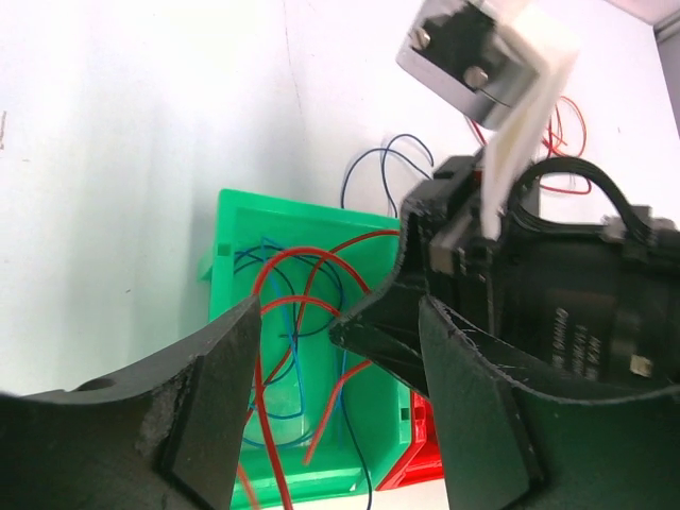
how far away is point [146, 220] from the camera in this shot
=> 11in from the camera.
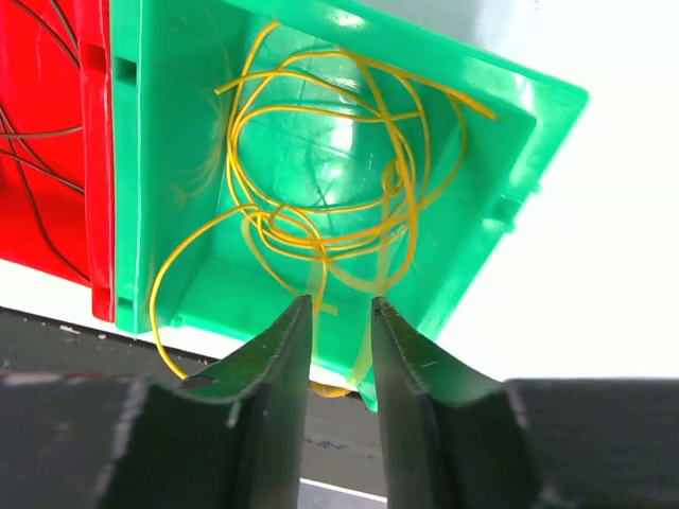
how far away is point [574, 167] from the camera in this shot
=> 7in from the camera.
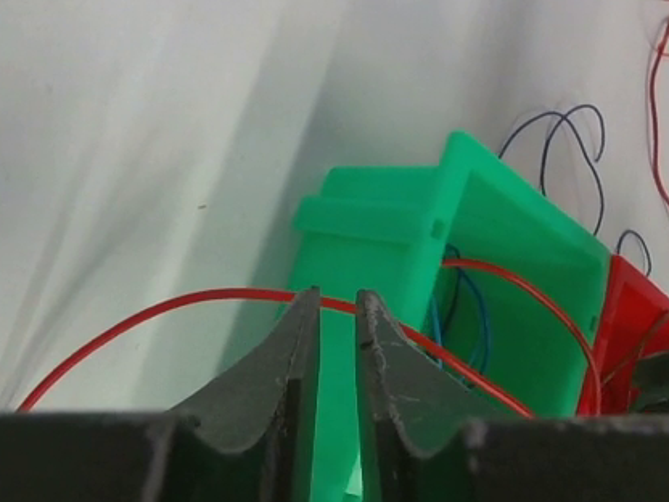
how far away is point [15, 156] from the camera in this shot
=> 8in from the camera.
